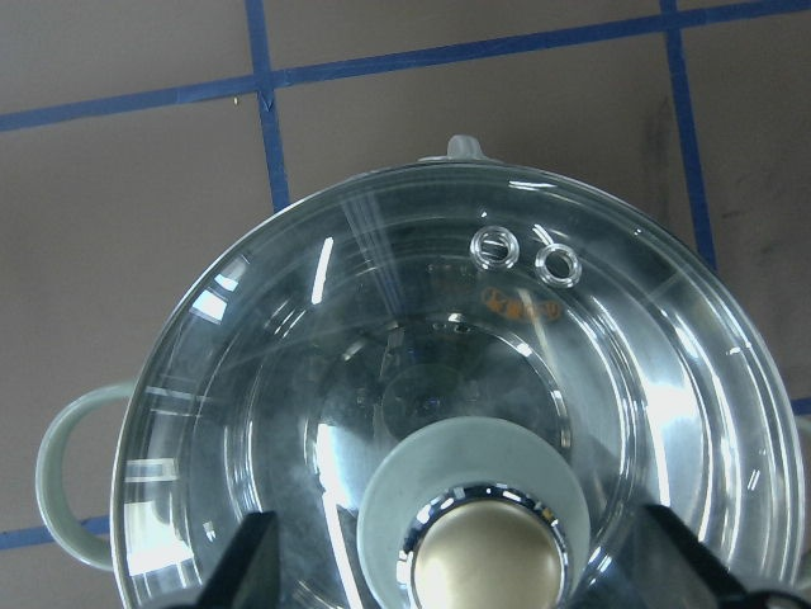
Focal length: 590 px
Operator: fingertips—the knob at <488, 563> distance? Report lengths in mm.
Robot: 21 mm
